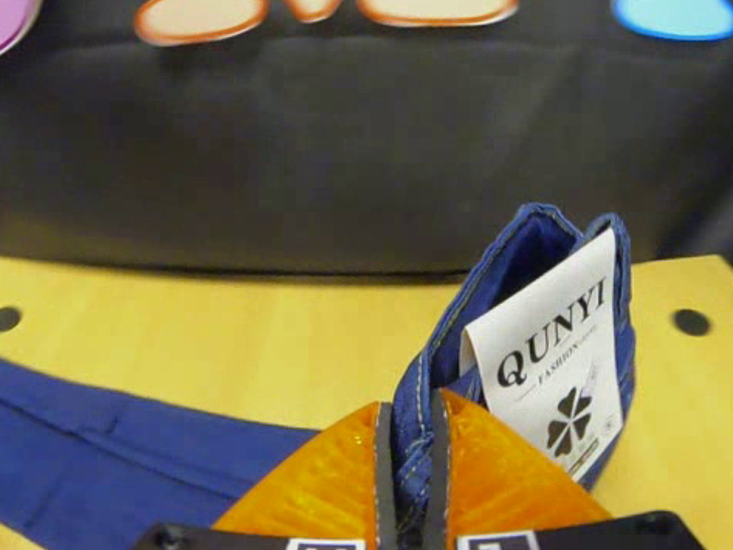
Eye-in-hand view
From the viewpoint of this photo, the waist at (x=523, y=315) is 16.1cm away.
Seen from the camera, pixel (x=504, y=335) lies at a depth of 15.6cm.
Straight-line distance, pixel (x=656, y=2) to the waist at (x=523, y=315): 50.5cm.
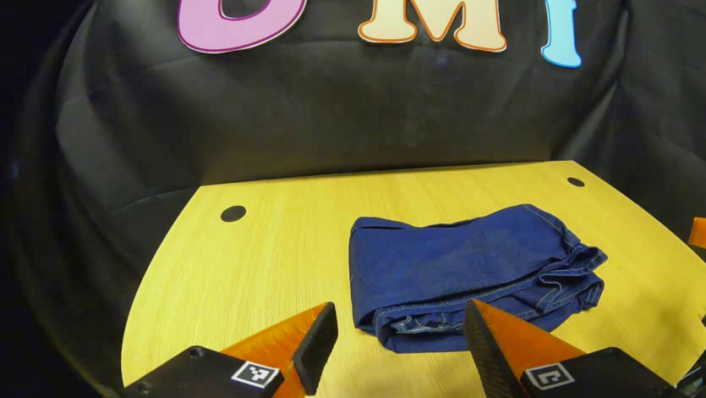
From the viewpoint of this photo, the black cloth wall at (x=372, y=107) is 51.8cm away.
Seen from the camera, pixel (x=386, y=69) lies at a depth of 46.6cm.
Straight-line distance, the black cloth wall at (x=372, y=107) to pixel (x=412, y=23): 21.4cm.
